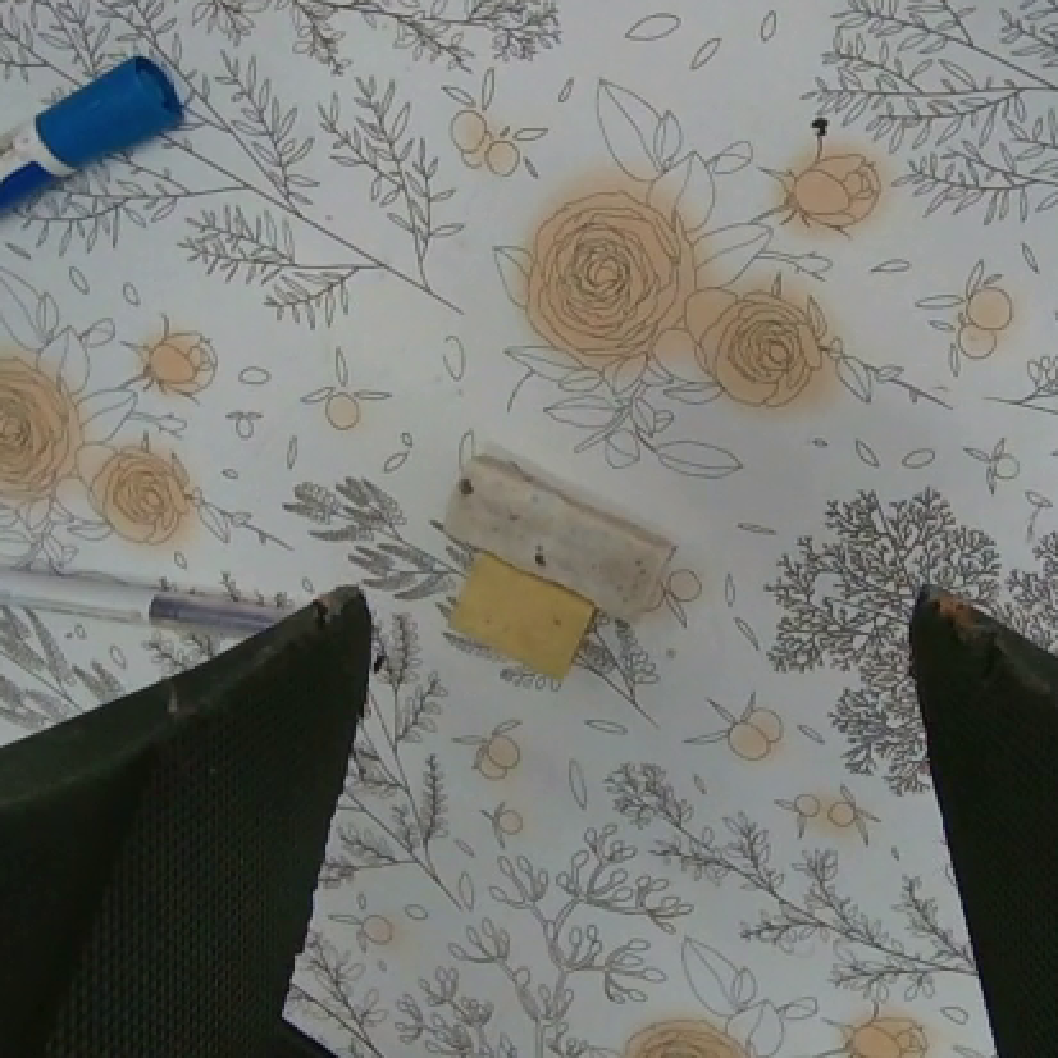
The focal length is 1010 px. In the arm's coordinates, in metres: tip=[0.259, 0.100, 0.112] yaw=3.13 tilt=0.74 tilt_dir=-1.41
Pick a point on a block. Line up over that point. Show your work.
Block: pixel (557, 559)
Going straight down, the gripper lands at: (707, 497)
Gap right in the image ≈ -0.035 m
Gap up in the image ≈ -0.014 m
Image right, in the arm's axes = (cos(yaw), sin(yaw)) = (cos(3.13), sin(3.13)) = (-1.000, 0.012)
Image up, in the arm's axes = (-sin(yaw), cos(yaw)) = (-0.012, -1.000)
Move = gap right × image right + gap up × image up = -0.035 × (-1.000, 0.012) + (-0.014) × (-0.012, -1.000) = (0.035, 0.014) m
Target = tip + move = (0.259, 0.100) + (0.035, 0.014) = (0.294, 0.114) m
Length of the move = √(0.035² + 0.014²) = 0.038 m
Already lined up (within 0.02 m)? 0.038 ≥ 0.02, so no
